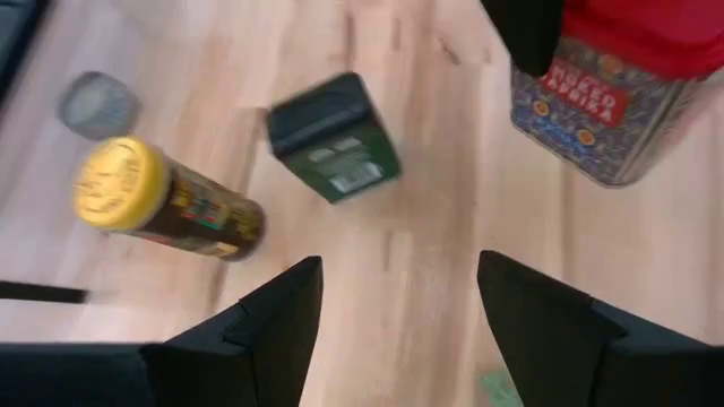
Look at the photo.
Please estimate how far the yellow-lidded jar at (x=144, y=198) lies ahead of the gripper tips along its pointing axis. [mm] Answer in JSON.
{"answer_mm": 69}
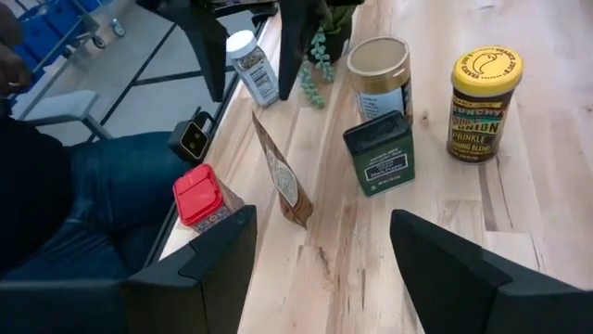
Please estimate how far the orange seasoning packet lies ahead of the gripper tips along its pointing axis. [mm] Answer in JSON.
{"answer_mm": 173}
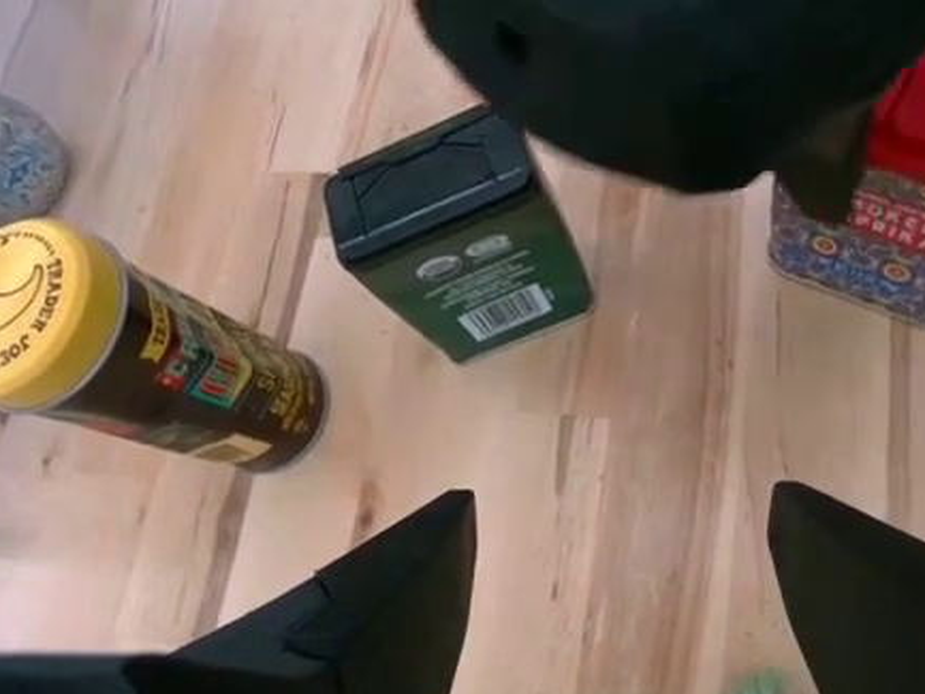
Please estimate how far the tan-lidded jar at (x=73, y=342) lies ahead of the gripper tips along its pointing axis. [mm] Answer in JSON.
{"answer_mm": 62}
